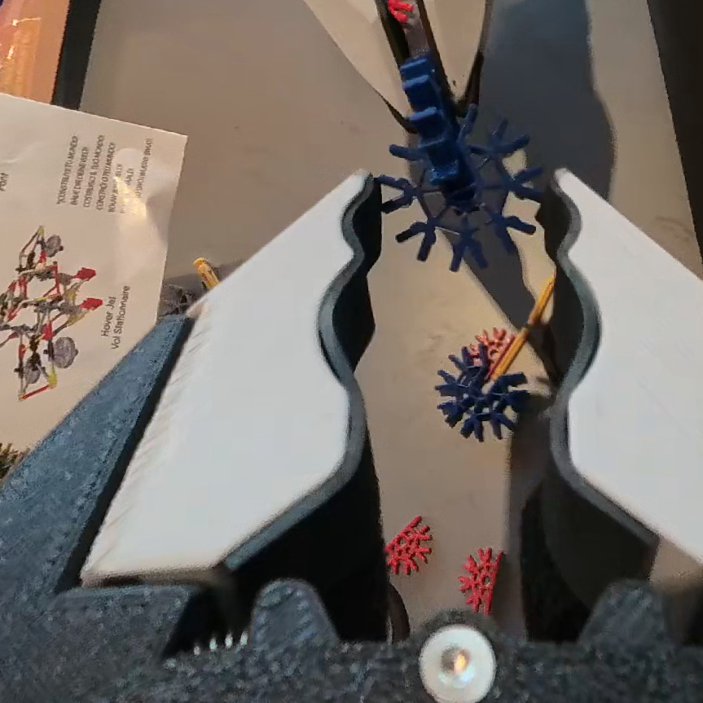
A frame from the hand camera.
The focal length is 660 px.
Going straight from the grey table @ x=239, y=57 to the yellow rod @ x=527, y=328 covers 8.6 inches.
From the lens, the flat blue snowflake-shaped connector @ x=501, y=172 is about 5.6 inches away.
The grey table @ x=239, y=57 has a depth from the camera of 13.9 inches.
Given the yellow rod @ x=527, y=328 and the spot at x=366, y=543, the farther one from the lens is the yellow rod @ x=527, y=328.
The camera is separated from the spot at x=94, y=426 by 3.4 inches.
